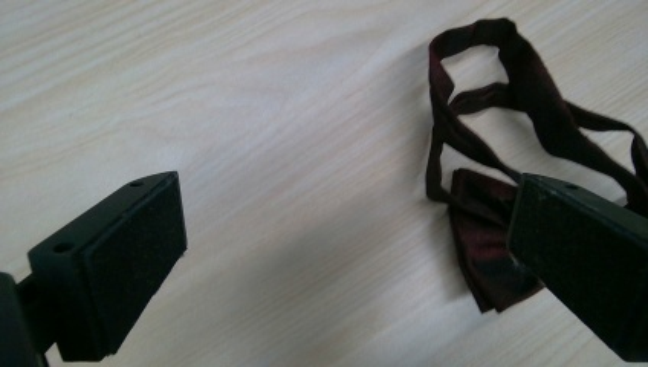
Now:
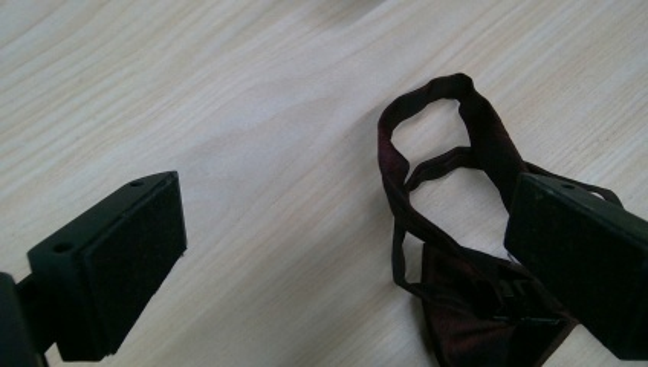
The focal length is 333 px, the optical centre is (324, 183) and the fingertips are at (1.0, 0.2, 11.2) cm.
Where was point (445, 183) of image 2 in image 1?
[479, 119]
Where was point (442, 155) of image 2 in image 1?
[482, 88]
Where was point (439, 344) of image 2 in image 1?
[464, 252]
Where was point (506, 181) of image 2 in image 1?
[544, 117]
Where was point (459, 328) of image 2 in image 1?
[484, 238]
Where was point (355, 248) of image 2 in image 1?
[390, 166]
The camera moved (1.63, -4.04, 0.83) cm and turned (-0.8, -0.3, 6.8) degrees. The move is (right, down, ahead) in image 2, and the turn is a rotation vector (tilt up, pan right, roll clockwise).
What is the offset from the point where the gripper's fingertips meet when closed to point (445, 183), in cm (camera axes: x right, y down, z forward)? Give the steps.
In image 1: (479, 119)
Lens distortion: small
Without the rotation = (479, 119) rotated by (0.8, 0.3, -6.8) degrees = (473, 96)
Shift in y = 96 - 183 = -87 px
Pixels from centre = 96 - 183 = -87 px
Depth = (focal length · move down - pixels from centre · move ahead) / shift = (333 · (-4.04) - (-87) · 0.83) / (-87) = (-1345.32 - (-72.21)) / (-87) = -1273.11 / (-87) = 14.6 cm
Right of the camera = (x - centre x) · depth / focal length = (445 - 324) · 14.6 / 333 = 5.3 cm
Down from the camera = (y - centre y) · depth / focal length = (183 - 183) · 14.6 / 333 = 0.0 cm
Offset = (right, down, depth) - fingertips = (5.3, 0.0, 14.6) - (1.0, 0.2, 11.2) = (4.3, -0.2, 3.4) cm
Between the fingers? no
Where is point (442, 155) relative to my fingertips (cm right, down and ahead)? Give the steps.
In image 1: (482, 88)
Lens distortion: small
Without the rotation = (482, 88) rotated by (0.8, 0.3, -6.8) degrees = (472, 64)
Shift in y = 64 - 155 = -91 px
Pixels from centre = 64 - 183 = -119 px
Depth = (focal length · move down - pixels from centre · move ahead) / shift = (333 · (-4.04) - (-119) · 0.83) / (-91) = (-1345.32 - (-98.77)) / (-91) = -1246.55 / (-91) = 13.7 cm
Right of the camera = (x - centre x) · depth / focal length = (442 - 324) · 13.7 / 333 = 4.9 cm
Down from the camera = (y - centre y) · depth / focal length = (155 - 183) · 13.7 / 333 = -1.2 cm
Offset = (right, down, depth) - fingertips = (4.9, -1.2, 13.7) - (1.0, 0.2, 11.2) = (3.9, -1.4, 2.5) cm
Between the fingers? no
